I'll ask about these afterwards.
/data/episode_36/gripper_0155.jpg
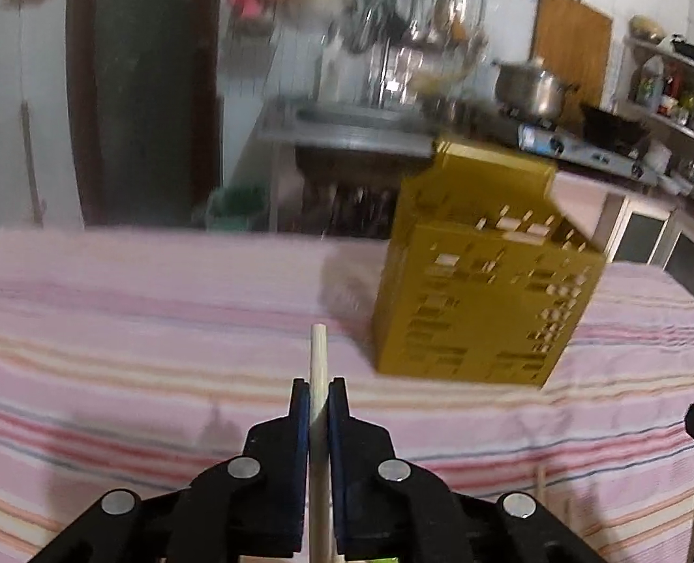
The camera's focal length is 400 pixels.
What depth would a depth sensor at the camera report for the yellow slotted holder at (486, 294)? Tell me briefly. Somewhere near 10.3 in.
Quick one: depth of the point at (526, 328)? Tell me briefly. It's about 10.9 in away.
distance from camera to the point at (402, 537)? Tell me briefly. It's roughly 2.4 in from the lens.
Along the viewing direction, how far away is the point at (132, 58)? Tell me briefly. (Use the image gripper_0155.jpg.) Roughly 46.9 in from the viewpoint.
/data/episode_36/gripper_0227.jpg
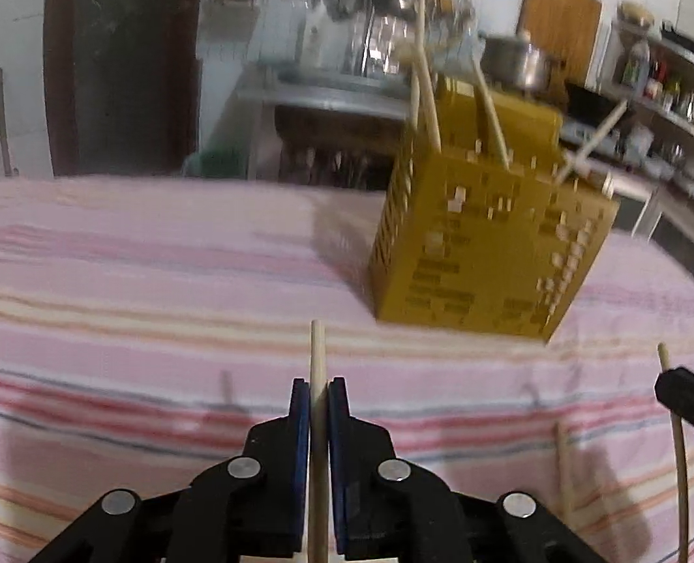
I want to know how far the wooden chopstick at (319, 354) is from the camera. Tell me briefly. I'd say 5.2 in.
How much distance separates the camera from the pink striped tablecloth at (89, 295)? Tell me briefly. Looks like 9.1 in.
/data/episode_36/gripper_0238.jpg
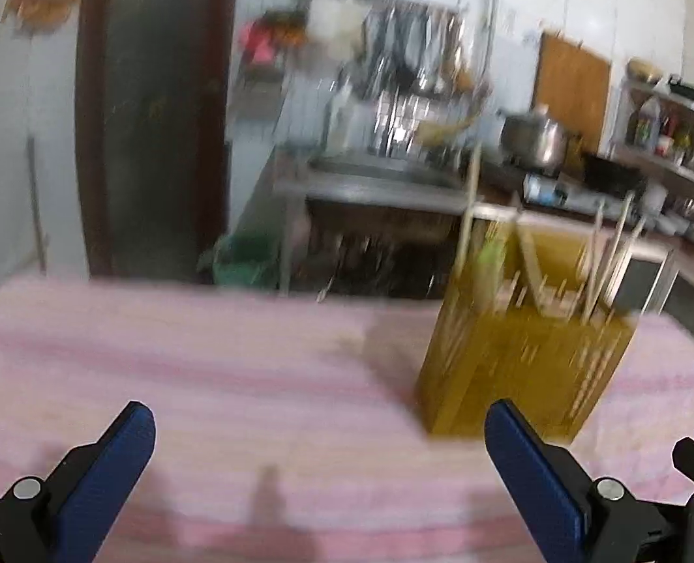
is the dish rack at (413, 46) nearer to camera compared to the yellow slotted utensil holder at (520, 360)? no
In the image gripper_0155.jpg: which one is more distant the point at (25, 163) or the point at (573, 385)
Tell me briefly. Probably the point at (25, 163).
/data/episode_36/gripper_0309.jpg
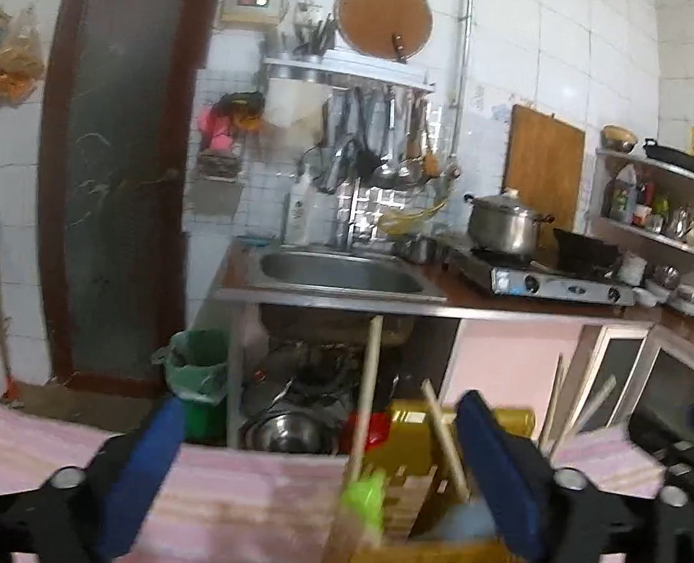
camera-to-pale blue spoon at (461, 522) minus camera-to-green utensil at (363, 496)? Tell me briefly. Something like 1.8 in.
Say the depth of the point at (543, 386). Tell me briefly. Roughly 49.5 in.
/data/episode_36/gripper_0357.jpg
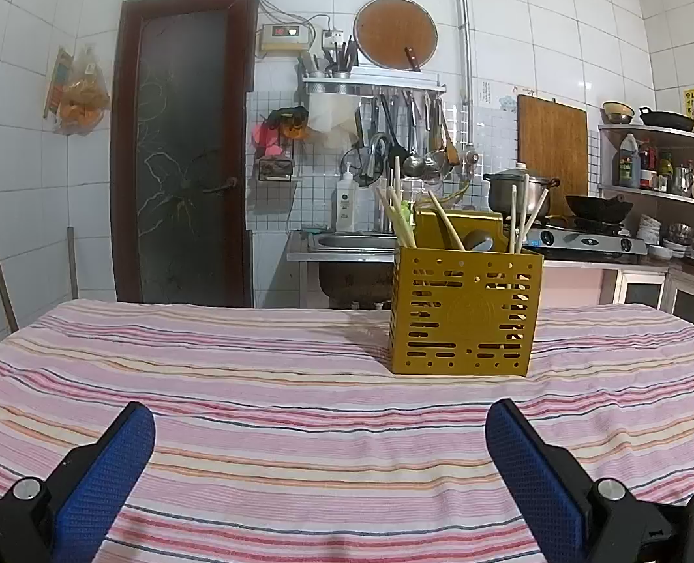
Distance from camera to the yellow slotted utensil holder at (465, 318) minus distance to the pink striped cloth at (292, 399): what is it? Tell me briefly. by 2.2 in
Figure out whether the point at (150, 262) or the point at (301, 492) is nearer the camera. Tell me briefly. Should be the point at (301, 492).
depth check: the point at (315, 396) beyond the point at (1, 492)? yes
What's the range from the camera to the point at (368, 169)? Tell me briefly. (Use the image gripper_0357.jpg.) Looks like 60.5 in.
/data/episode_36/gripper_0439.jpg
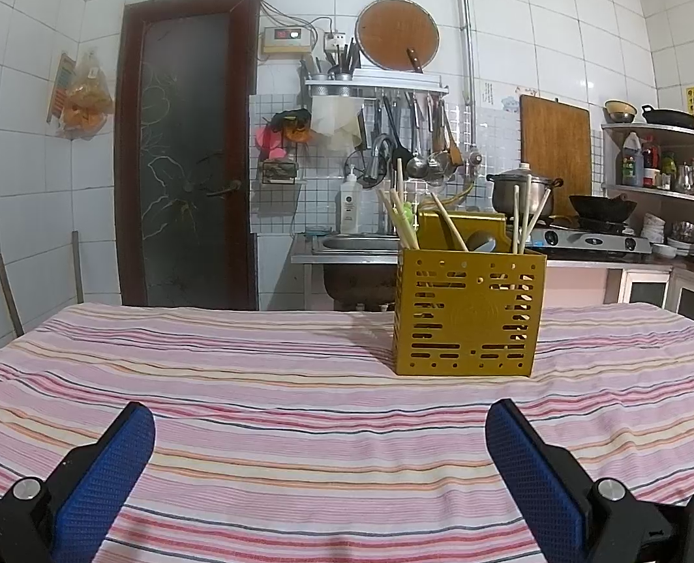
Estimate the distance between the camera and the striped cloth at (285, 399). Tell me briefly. It's 13.4 in away.
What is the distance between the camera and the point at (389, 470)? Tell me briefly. I'd estimate 9.9 in.
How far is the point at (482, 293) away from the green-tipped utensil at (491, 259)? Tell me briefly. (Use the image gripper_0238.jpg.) About 1.3 in, straight-line.
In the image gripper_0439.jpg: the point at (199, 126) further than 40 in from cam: yes
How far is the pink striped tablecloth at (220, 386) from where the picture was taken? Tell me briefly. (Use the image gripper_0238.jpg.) Roughly 12.3 in from the viewpoint.
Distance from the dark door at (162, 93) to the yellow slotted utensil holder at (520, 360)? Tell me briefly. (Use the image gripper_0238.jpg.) They're about 59.1 in apart.
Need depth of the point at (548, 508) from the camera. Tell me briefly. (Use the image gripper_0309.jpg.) Estimated at 2.8 in.
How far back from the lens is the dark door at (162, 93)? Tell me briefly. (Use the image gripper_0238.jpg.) Around 50.3 in.
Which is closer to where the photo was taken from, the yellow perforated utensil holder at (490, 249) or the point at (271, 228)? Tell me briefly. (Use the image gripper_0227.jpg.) Closer: the yellow perforated utensil holder at (490, 249)
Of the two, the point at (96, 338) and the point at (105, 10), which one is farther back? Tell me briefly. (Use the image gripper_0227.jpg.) Probably the point at (105, 10).
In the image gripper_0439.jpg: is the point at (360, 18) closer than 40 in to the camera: no
